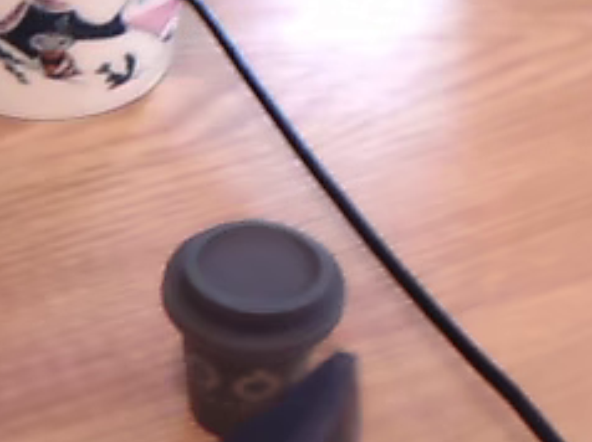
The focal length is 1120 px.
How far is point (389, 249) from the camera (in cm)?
28.7
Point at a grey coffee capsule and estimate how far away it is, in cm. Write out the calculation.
Position in the image: (249, 319)
Edges: (182, 355), (325, 248)
Span in pixels = sqrt((325 - 182)**2 + (355 - 248)**2) = 179 px
Real span ~ 3.4 cm
Distance from the camera = focal length * real span / span in pixels = 1120 * 3.4 / 179 = 21.3 cm
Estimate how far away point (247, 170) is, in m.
0.304
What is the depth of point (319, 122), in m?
0.329
